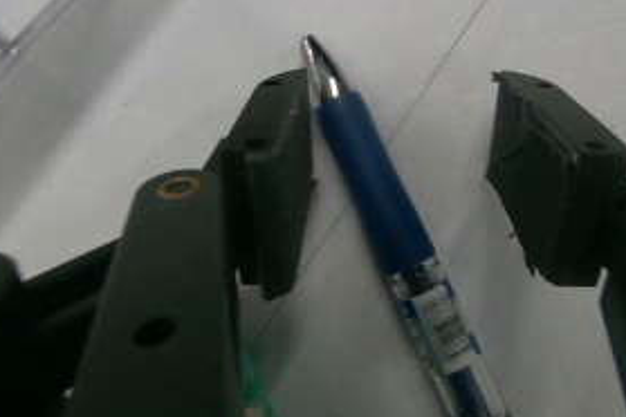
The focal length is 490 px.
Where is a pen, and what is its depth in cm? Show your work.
Position in the image: (396, 229)
Edge pixels: (371, 246), (420, 223)
Span in the image = sqrt((420 - 371)^2 + (246 - 223)^2) = 54 px
True span: about 1.1 cm
Depth = focal length * true span / span in the image = 490 * 1.1 / 54 = 10.0 cm
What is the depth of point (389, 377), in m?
0.104
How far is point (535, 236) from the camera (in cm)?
8.4
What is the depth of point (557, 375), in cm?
10.7
